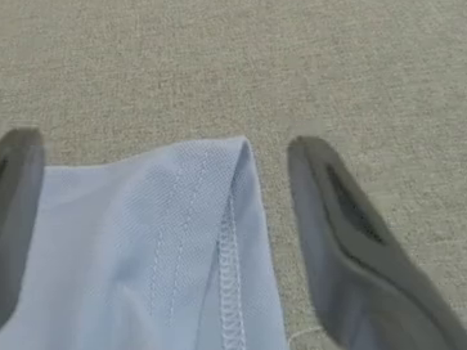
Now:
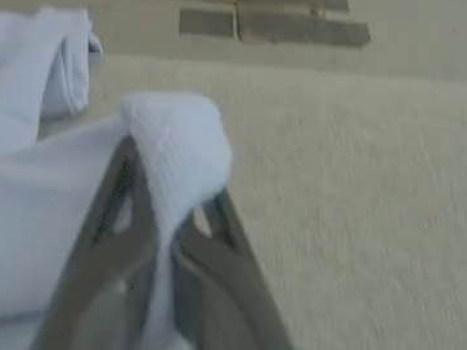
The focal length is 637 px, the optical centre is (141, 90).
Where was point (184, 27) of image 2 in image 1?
hidden
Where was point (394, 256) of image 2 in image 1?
out of view
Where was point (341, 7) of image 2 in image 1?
out of view
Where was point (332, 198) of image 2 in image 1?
out of view
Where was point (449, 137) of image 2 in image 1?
out of view
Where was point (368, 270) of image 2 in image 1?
out of view
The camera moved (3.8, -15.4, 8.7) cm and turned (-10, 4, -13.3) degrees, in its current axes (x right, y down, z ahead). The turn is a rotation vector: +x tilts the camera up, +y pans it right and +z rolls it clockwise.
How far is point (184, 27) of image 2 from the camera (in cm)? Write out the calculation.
Same point in image 1: hidden, so can't triangulate
Depth ≈ 84.8 cm
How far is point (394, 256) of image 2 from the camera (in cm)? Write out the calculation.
Same point in image 1: out of view, so can't triangulate
Depth ≈ 23.8 cm
